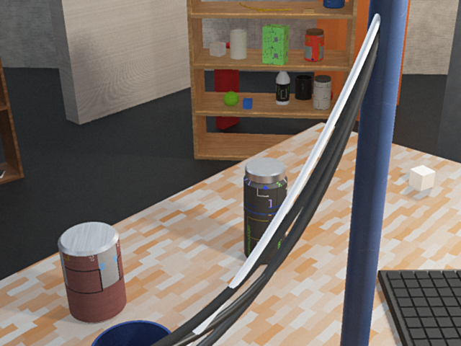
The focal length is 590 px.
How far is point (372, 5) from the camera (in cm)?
43.2
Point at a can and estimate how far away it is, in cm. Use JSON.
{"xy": [93, 272], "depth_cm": 71.3}
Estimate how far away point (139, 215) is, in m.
0.987
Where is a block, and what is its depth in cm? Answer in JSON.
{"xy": [421, 177], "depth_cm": 103.7}
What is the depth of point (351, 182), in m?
1.079
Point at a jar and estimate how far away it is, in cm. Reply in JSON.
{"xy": [262, 200], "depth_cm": 80.4}
